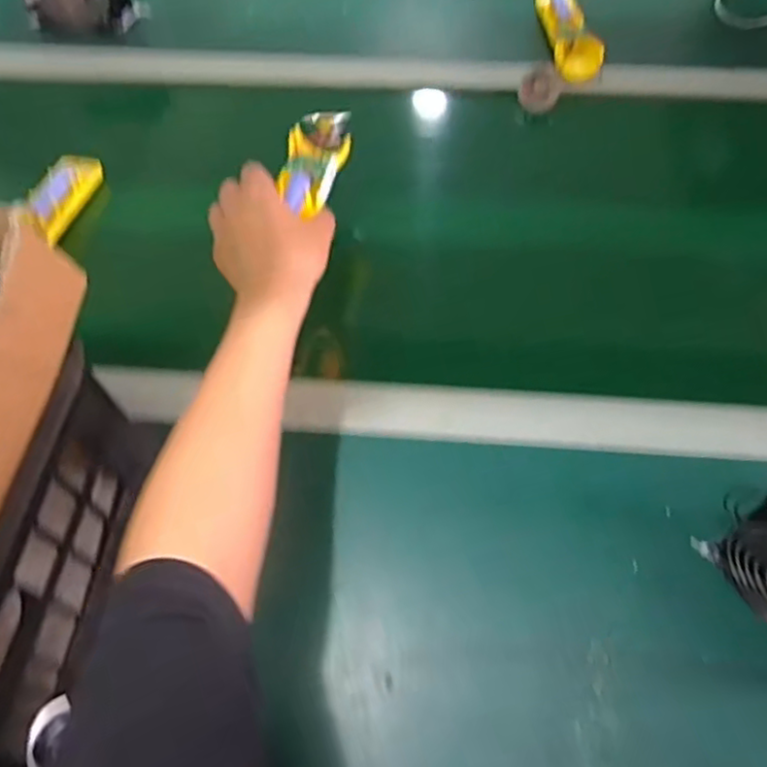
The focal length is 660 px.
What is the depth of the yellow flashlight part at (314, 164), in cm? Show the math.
Edge pixels: (329, 111), (302, 216)
True size ≈ 9.6 cm
Apparent size = sqrt((329 - 302)^2 + (216 - 111)^2) = 108 px
Depth = focal length * true size / apparent size = 660 * 9.6 / 108 = 58.7 cm
